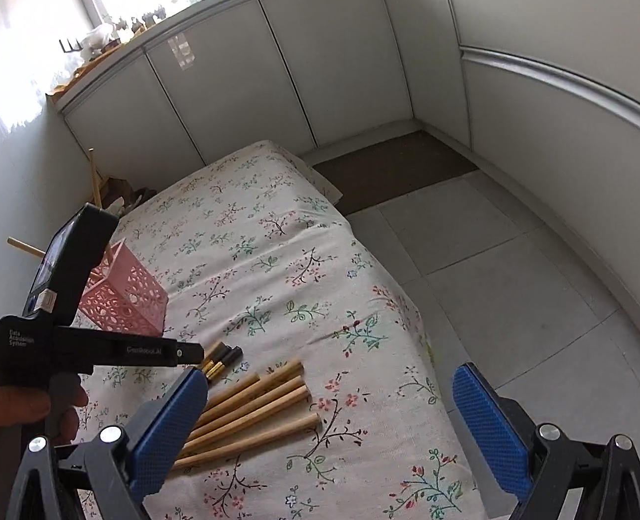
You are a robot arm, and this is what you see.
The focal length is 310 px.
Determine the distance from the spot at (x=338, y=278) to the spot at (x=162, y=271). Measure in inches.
11.0 inches.
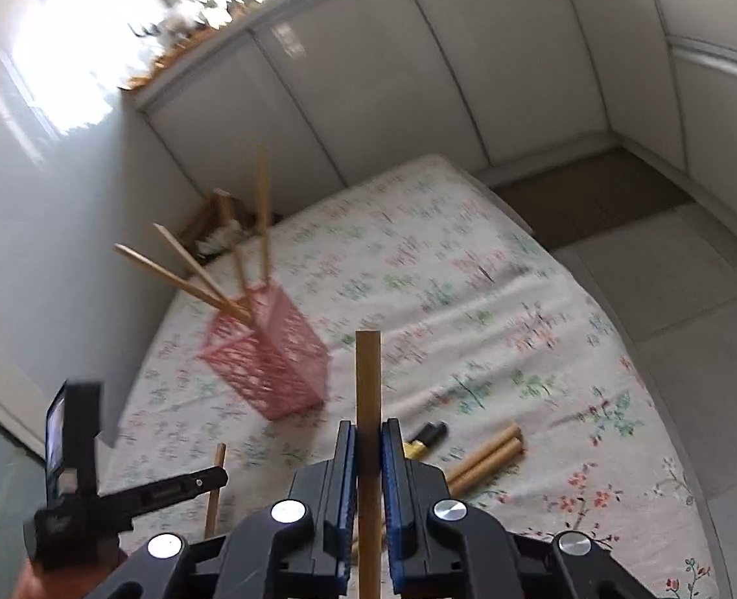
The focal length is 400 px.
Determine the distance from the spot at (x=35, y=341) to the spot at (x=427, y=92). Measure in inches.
39.9 inches.
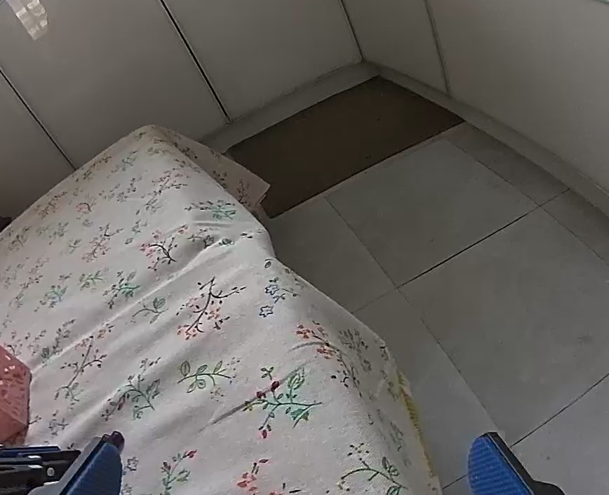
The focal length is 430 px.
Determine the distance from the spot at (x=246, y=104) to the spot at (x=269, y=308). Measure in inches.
35.9 inches.
